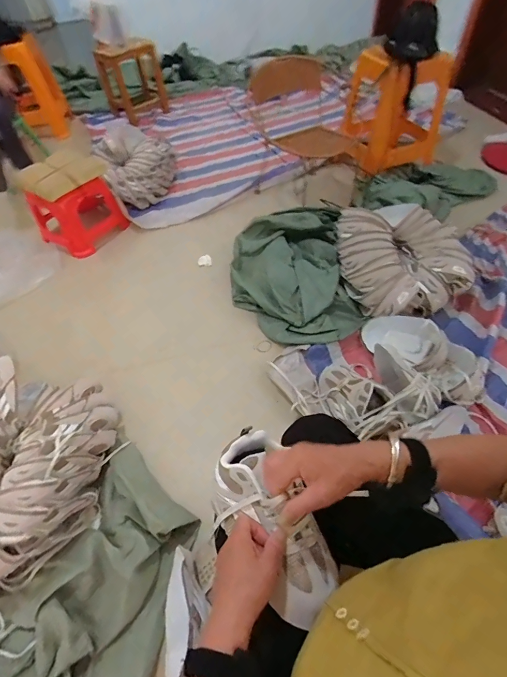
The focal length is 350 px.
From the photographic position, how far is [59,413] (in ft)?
2.92

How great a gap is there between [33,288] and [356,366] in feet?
3.80

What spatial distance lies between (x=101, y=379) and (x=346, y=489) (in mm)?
1015

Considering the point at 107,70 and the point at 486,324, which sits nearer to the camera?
the point at 486,324

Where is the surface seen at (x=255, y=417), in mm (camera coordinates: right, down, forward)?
(8, 281, 1226)

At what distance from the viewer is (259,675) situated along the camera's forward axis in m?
0.44

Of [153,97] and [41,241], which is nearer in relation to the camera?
[41,241]

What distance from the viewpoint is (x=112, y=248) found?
1.47m

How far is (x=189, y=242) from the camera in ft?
4.98

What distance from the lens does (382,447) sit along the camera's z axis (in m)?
0.41

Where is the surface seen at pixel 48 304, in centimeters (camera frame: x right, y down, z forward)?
(-72.3, -12.1, 122.8)

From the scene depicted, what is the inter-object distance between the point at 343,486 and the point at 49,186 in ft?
4.85

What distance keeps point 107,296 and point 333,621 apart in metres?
1.17

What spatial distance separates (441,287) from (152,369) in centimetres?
99.3

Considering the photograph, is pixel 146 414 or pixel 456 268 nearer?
pixel 456 268

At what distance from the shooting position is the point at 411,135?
176.4 cm

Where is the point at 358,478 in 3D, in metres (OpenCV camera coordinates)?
(0.115, 0.153, 0.381)

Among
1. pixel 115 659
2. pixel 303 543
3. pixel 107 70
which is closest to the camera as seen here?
pixel 303 543

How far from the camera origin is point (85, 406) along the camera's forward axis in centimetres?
89.3

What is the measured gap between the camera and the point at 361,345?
1.08 m

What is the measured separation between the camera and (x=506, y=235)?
1.35m

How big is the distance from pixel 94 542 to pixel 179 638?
10.04 inches

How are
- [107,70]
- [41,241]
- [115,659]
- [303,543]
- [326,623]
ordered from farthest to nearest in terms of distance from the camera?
1. [107,70]
2. [41,241]
3. [115,659]
4. [303,543]
5. [326,623]
